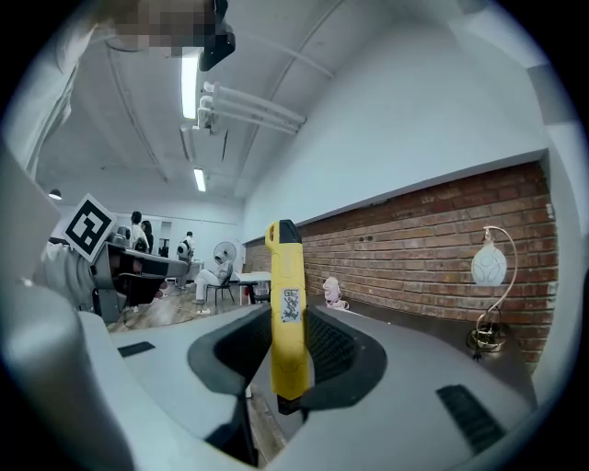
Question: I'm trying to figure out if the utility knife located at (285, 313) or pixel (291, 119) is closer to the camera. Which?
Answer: I'd say the utility knife located at (285, 313).

